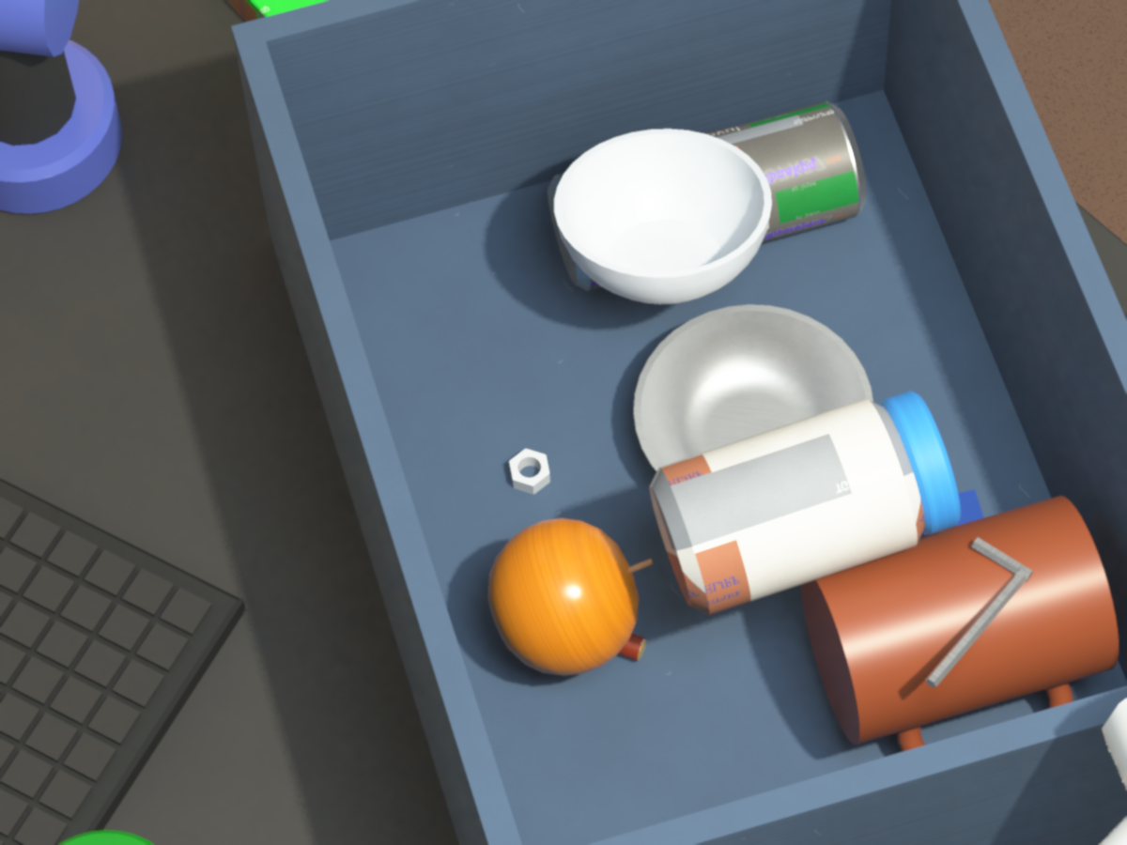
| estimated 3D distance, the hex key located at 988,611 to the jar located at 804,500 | 0.09 meters |
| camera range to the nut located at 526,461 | 1.62 meters |
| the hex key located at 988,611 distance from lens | 1.47 meters |
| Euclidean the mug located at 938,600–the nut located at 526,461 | 0.22 meters |
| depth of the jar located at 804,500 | 1.46 meters |
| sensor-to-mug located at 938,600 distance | 1.48 meters |
